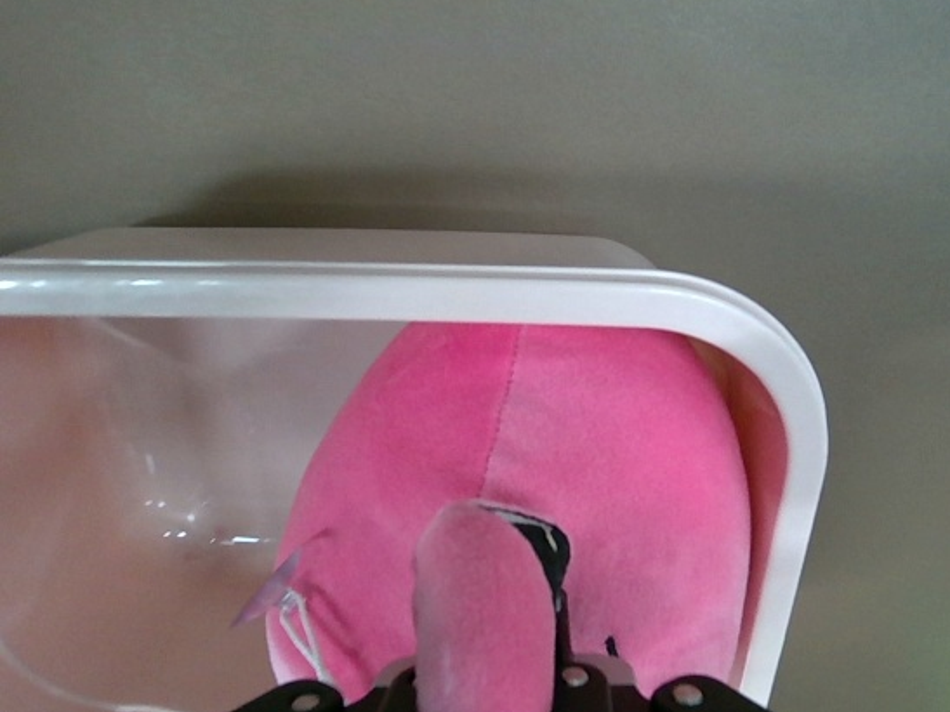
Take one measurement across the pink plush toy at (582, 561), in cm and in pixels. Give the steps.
Physical size ~ 12.8 cm
Endpoints: (280, 551), (747, 567)
Apparent size = sqrt((747 - 280)**2 + (567 - 551)**2) = 467 px
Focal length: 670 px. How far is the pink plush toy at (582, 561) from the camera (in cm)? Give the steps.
Depth = focal length * physical size / apparent size = 670 * 12.8 / 467 = 18.4 cm
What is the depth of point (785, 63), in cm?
27.5
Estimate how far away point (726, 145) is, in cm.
28.9
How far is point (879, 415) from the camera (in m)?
0.352
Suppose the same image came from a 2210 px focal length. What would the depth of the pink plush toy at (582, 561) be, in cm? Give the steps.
Depth = focal length * physical size / apparent size = 2210 * 12.8 / 467 = 60.6 cm
